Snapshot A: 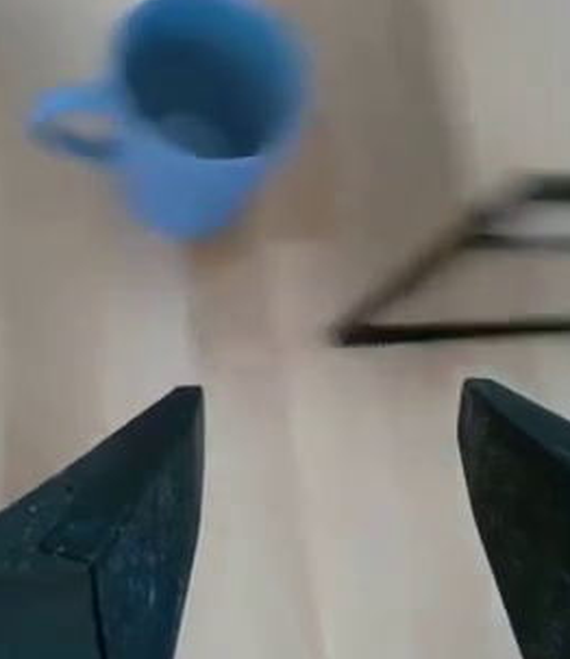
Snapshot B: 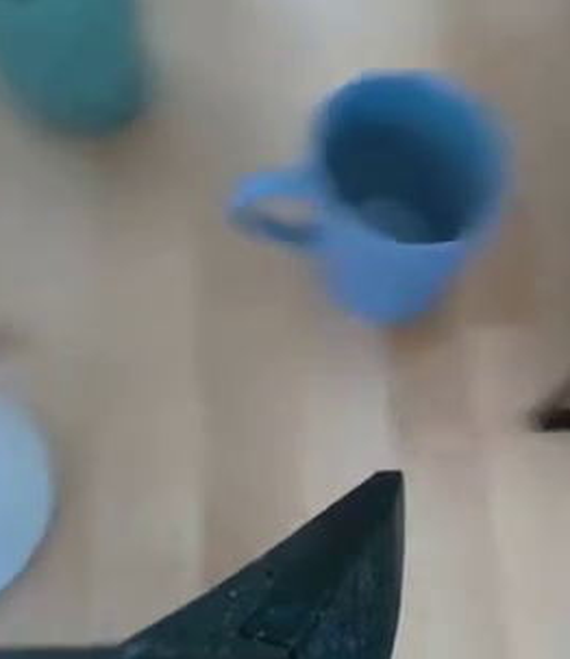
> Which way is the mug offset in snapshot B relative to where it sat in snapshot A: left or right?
right
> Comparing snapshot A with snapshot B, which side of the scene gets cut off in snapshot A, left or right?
left
